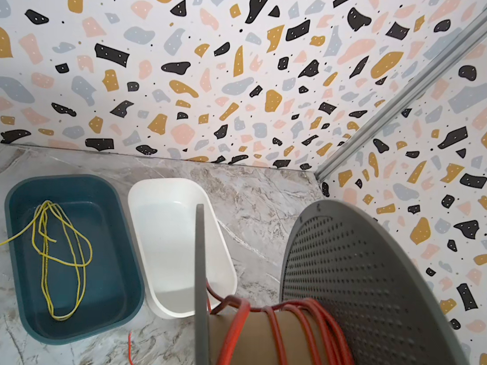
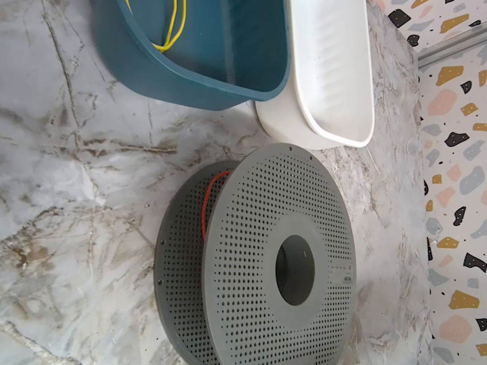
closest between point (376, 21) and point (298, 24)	Point (298, 24)
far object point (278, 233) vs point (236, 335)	Point (278, 233)
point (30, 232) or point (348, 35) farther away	Point (348, 35)
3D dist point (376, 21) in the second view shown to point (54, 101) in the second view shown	62.4 cm
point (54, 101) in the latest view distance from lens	19.5 cm
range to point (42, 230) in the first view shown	44.9 cm
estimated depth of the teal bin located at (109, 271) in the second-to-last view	47.3 cm
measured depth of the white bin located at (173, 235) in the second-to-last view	57.9 cm
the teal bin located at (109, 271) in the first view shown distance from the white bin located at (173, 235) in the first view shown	14.3 cm
